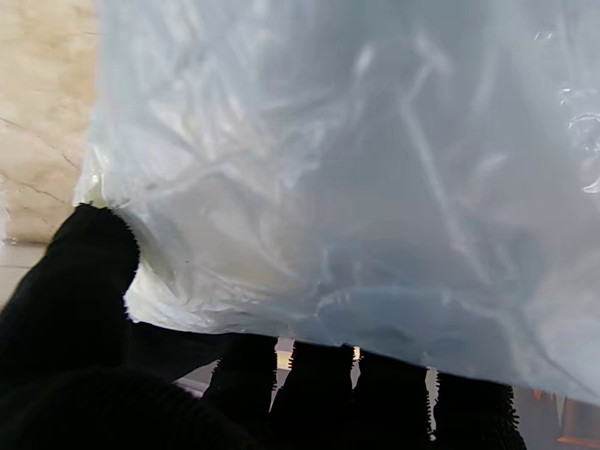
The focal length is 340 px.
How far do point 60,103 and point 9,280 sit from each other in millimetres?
362

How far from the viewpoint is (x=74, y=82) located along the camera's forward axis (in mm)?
135

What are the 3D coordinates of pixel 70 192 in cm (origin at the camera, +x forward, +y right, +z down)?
(25.3, -16.5, -2.3)

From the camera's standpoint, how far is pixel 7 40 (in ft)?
0.38

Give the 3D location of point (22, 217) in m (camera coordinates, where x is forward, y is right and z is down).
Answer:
(0.315, -0.250, -0.007)

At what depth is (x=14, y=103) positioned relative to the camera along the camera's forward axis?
149 millimetres

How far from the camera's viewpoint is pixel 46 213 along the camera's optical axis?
0.30 meters

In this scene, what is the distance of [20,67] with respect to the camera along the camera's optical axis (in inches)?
5.03

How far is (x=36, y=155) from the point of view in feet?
0.65

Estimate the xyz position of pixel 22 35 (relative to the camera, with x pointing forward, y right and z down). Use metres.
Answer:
(0.113, -0.089, -0.060)

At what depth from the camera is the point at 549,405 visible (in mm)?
325

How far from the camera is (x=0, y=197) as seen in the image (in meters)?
0.26

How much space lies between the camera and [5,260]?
40.7 centimetres
